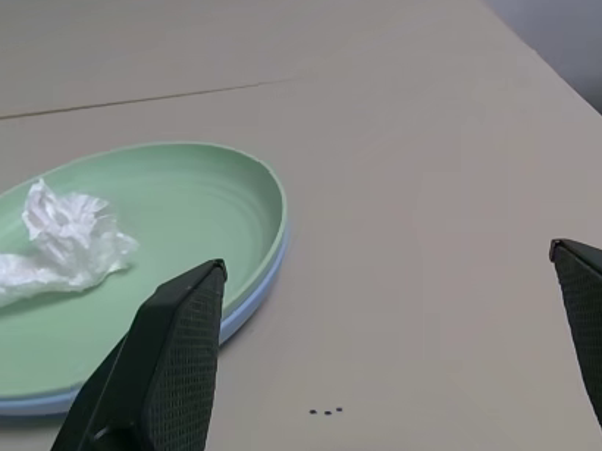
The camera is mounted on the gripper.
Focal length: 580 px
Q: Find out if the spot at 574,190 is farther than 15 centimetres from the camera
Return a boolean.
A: True
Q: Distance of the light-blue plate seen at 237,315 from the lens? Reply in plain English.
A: Close to 26.0 centimetres.
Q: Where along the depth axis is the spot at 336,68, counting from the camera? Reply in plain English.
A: That's 57.9 centimetres.
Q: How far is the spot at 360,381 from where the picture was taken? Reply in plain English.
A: Depth: 25.3 centimetres.
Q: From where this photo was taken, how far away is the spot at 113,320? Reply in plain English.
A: Close to 29.0 centimetres.
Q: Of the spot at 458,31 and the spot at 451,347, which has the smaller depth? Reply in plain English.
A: Should be the spot at 451,347.
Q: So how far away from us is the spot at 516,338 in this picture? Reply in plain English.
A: I'd say 26.6 centimetres.
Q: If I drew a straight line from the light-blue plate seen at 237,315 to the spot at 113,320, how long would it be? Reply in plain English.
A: I'd say 7.1 centimetres.
